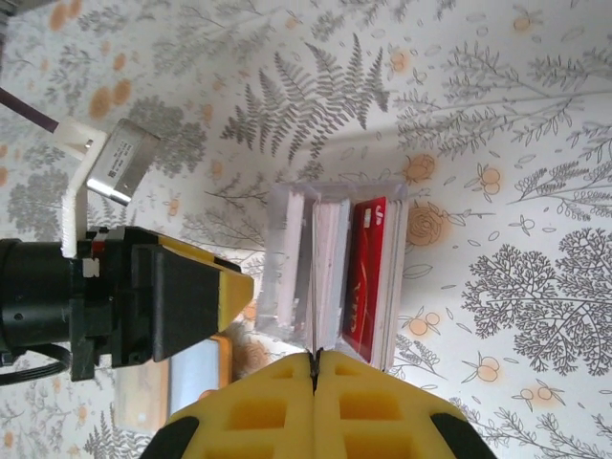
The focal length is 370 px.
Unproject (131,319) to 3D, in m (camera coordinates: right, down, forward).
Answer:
(-0.095, 0.048, 0.198)

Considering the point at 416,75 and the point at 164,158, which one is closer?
the point at 416,75

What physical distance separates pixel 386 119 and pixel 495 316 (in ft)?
0.50

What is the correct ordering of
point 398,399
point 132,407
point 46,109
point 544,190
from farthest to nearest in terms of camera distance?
1. point 46,109
2. point 132,407
3. point 544,190
4. point 398,399

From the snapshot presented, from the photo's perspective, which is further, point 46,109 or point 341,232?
point 46,109

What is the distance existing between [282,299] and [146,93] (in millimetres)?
301

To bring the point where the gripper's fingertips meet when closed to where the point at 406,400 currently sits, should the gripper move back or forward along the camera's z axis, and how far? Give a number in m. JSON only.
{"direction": "back", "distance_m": 0.026}

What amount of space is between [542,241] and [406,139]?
4.23 inches

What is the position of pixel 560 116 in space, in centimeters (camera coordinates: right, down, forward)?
(14.9, -6.7, 21.8)

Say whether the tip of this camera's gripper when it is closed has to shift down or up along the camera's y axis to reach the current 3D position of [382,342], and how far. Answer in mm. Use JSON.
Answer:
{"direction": "down", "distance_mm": 22}

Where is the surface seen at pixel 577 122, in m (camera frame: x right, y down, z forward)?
(0.155, -0.062, 0.214)

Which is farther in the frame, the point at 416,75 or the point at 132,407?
the point at 132,407

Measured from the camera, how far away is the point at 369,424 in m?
0.06

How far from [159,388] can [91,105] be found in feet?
1.12

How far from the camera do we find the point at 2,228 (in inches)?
21.05

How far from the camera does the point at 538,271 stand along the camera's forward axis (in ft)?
0.71

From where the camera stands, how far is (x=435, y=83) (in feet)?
0.83

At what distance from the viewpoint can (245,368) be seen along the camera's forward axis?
0.31m

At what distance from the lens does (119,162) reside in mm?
190

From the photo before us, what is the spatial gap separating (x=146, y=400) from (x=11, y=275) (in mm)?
214

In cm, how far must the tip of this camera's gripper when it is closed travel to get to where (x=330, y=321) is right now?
9.6

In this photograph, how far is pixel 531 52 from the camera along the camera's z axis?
0.748 feet

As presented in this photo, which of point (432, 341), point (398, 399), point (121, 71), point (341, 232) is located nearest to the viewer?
point (398, 399)

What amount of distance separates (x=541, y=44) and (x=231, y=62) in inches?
9.80

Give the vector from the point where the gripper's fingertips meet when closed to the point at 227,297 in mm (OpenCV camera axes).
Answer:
(-48, 4, 122)

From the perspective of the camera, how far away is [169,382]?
1.112 feet

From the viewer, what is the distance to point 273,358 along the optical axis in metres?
0.30
